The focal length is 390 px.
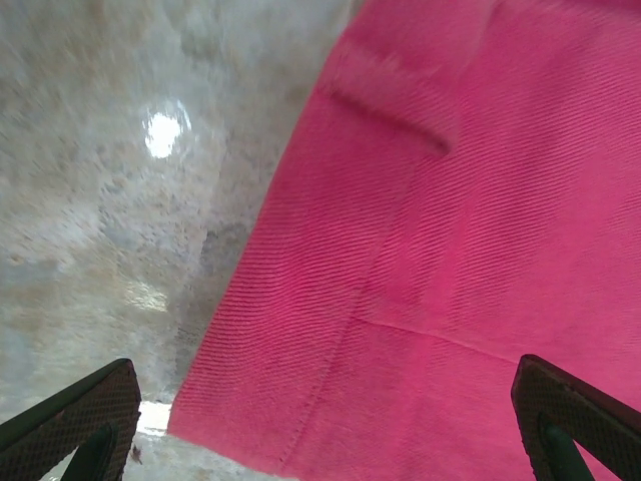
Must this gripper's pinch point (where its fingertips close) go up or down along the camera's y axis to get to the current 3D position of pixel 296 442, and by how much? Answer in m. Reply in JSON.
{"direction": "down", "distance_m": 0.029}

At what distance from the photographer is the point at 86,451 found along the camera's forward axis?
8.2 centimetres

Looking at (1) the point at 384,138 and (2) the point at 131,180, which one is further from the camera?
(2) the point at 131,180

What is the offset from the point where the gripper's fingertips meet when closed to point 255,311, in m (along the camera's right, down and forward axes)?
(-0.019, -0.014, 0.015)

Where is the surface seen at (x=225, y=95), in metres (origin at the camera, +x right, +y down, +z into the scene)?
(-0.030, -0.048, 0.125)

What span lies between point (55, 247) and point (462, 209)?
0.431ft

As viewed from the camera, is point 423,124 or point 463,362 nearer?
point 423,124

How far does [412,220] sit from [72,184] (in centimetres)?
10.8

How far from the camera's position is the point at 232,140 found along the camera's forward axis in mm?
129

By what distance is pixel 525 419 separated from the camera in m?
0.09

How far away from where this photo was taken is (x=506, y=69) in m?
0.12

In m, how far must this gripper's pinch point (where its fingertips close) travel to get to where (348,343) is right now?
0.03

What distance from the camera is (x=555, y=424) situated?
0.08m

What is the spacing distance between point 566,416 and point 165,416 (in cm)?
13.1

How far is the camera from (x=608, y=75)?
0.12m

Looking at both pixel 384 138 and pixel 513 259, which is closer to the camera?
pixel 384 138

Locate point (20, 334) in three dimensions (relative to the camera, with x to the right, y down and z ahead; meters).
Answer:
(-0.102, 0.031, 0.133)

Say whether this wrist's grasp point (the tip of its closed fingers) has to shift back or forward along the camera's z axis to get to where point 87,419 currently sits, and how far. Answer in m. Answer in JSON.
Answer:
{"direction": "back", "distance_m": 0.020}

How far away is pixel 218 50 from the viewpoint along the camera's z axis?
0.401ft

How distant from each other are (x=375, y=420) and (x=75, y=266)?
110 mm

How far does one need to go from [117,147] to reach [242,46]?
51mm

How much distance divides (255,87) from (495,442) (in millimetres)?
145

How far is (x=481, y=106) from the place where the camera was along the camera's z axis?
11.4 cm

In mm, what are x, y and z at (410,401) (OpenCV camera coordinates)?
(29, 50, 125)

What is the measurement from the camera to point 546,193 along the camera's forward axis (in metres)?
0.12
